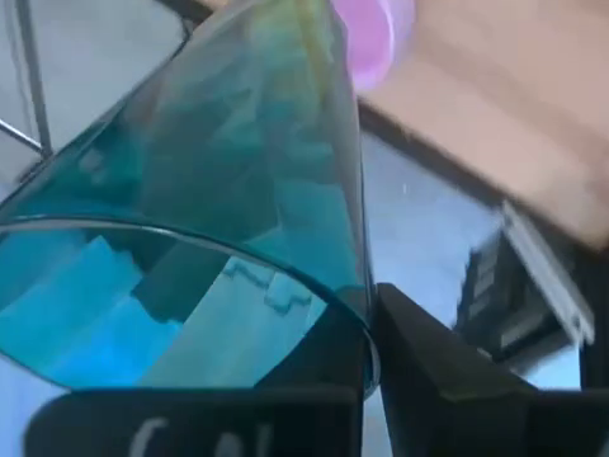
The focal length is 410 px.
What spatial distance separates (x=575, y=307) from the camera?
363 millimetres

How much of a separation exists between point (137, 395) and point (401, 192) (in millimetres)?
473

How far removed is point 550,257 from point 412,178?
165 mm

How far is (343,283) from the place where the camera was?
8.9 centimetres

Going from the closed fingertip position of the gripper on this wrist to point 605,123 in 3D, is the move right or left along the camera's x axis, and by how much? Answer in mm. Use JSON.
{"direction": "right", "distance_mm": 249}

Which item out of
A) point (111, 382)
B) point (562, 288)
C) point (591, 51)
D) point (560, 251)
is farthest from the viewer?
point (560, 251)

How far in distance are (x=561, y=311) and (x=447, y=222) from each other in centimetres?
15.6

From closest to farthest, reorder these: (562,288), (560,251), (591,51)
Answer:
(591,51)
(562,288)
(560,251)

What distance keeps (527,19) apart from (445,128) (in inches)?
4.70

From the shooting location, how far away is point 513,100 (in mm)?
367

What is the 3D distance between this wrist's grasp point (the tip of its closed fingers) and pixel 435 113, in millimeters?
347

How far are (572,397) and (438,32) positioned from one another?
0.39m

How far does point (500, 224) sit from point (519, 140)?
10.0 centimetres

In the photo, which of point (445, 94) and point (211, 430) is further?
point (445, 94)

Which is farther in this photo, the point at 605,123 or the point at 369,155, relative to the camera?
the point at 369,155

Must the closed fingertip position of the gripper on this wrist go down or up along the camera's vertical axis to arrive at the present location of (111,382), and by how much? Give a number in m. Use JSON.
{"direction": "down", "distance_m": 0.028}

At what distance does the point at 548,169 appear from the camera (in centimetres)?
39.3

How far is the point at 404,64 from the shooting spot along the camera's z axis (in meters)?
0.39

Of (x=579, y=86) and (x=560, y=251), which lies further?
(x=560, y=251)

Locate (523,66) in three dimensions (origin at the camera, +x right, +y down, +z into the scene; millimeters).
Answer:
(191, -141, 346)

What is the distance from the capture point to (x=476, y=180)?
43.5 centimetres

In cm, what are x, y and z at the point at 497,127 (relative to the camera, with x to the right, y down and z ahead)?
(18.8, -9.8, 38.9)

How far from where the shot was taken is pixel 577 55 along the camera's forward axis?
0.32 metres

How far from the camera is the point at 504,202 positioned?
1.428 feet

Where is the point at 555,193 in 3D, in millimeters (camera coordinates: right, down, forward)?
(257, -36, 405)

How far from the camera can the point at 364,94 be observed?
1.402 ft

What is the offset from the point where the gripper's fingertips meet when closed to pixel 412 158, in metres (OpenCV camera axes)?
(0.102, -0.096, 0.343)
